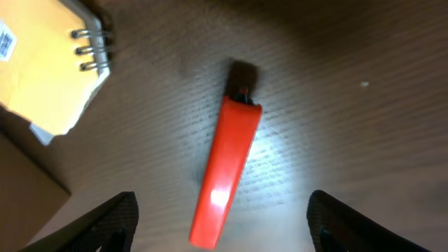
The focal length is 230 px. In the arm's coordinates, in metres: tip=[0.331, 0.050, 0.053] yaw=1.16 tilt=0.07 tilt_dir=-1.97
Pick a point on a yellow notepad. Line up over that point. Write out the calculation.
Yellow notepad: at (47, 88)
Where the gripper would land: (226, 161)
Offset right in the picture ≈ -0.108 m
Offset up in the picture ≈ 0.035 m
Picture right, in the arm's axes = (cos(yaw), sin(yaw)) = (cos(1.16), sin(1.16)) = (0.399, 0.917)
Picture up, in the arm's axes = (-sin(yaw), cos(yaw)) = (-0.917, 0.399)
Move = offset right × picture right + offset up × picture up = -0.108 × (0.399, 0.917) + 0.035 × (-0.917, 0.399) = (-0.075, -0.085) m
Target = tip + move = (0.331, 0.050) + (-0.075, -0.085) = (0.256, -0.035) m
Distance to move = √((-0.075)² + (-0.085)²) = 0.113 m
Already lined up (within 0.02 m)? 0.113 ≥ 0.02, so no
